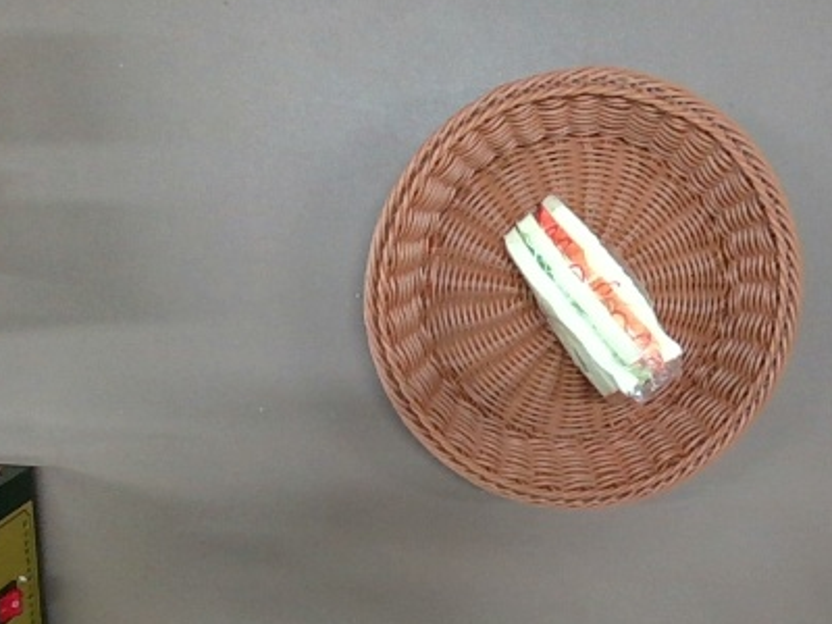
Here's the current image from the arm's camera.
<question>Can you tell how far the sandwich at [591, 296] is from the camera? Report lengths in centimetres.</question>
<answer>50.3 cm.</answer>
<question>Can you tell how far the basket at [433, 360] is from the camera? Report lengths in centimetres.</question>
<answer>58.3 cm.</answer>
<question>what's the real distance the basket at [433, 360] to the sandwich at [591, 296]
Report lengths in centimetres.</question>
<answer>13.5 cm.</answer>
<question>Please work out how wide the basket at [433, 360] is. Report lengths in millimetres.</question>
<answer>294 mm.</answer>
